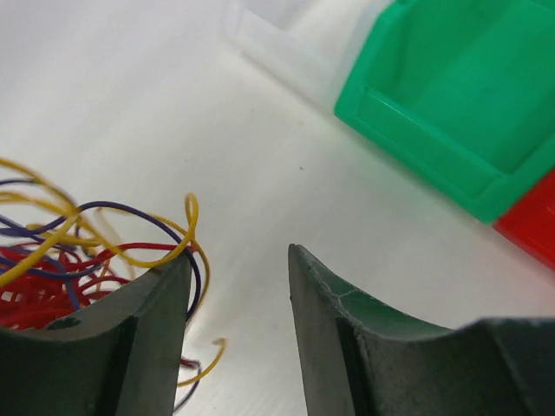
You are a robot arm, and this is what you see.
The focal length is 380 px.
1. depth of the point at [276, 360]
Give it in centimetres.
about 24.4cm
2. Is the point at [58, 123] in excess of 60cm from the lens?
no
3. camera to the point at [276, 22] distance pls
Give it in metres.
about 0.334m
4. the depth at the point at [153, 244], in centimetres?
about 28.2cm
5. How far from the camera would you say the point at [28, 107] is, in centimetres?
about 35.7cm
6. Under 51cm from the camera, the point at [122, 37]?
yes
